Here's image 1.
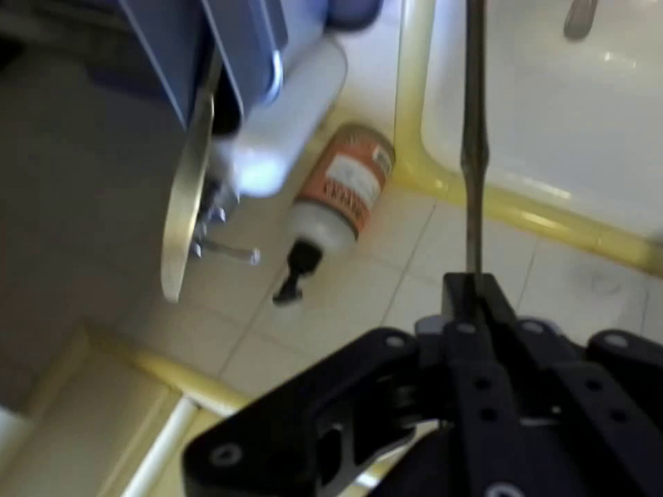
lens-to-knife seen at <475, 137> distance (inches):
6.1
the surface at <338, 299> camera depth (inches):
18.3
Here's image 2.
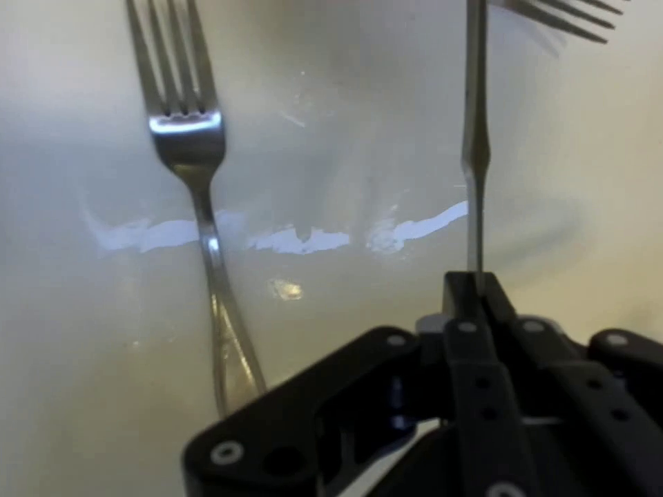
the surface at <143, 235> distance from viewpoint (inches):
8.5
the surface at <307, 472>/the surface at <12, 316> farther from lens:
surface at <12, 316>
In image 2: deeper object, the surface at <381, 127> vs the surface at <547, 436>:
surface at <381, 127>
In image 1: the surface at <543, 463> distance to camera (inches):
3.2
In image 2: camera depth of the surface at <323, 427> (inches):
3.8
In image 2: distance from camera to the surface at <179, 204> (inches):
8.4
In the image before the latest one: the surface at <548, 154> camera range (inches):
18.6
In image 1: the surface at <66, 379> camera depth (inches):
17.5
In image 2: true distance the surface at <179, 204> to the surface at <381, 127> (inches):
3.7
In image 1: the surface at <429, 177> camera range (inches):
20.2
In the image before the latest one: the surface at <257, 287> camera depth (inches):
18.7
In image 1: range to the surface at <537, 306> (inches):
17.9
